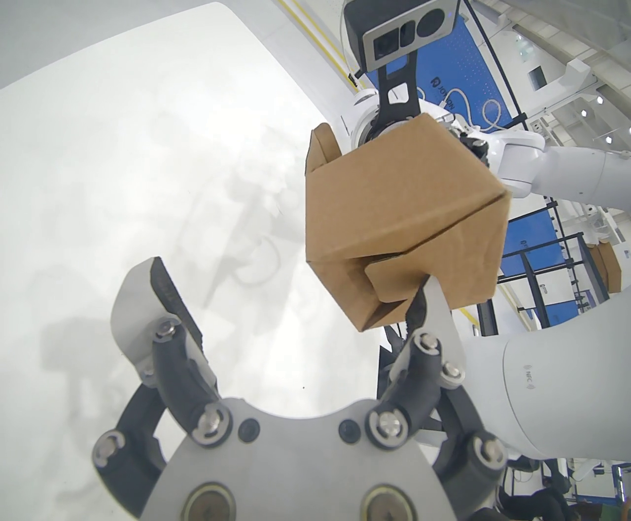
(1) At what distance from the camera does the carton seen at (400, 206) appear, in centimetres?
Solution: 9.9 centimetres
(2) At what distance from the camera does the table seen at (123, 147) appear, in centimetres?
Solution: 23.8 centimetres
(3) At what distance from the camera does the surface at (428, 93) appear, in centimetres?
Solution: 225.0 centimetres
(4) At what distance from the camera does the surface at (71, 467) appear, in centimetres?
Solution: 14.3 centimetres
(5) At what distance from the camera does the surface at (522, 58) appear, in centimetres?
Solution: 360.8 centimetres
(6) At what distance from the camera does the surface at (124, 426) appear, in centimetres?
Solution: 7.0 centimetres
